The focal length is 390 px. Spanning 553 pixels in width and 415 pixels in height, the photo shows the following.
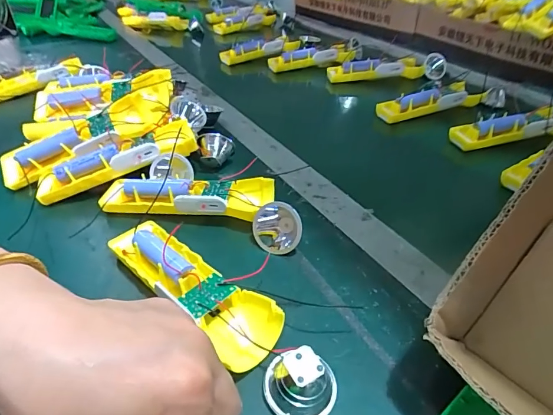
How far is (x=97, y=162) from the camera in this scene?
390 millimetres

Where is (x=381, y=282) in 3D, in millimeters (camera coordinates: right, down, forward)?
(85, 61, 313)

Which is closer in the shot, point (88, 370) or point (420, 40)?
point (88, 370)

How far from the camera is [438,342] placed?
200 millimetres

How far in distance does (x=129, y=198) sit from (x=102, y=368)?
24.4 cm

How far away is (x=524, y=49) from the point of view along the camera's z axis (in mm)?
667

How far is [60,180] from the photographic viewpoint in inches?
15.15

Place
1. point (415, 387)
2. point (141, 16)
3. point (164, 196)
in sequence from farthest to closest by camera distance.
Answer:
point (141, 16) > point (164, 196) > point (415, 387)

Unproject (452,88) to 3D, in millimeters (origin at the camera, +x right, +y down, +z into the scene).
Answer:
(271, -183, 594)

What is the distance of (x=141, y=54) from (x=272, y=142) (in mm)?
440

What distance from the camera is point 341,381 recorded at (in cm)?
24.7

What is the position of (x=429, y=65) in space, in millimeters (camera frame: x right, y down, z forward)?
(278, -258, 701)

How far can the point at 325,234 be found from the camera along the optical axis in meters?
0.360

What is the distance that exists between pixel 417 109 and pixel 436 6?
1.381 ft

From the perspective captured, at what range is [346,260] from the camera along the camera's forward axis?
33.2 cm

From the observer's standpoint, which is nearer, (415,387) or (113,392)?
(113,392)

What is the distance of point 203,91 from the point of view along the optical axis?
24.87 inches

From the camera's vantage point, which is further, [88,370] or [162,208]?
[162,208]

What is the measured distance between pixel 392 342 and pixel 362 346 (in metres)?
0.021

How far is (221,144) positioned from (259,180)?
0.079m

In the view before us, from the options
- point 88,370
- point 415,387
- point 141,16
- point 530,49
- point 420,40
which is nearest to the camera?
point 88,370

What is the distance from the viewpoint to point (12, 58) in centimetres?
69.5

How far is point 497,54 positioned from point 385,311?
65.1 cm
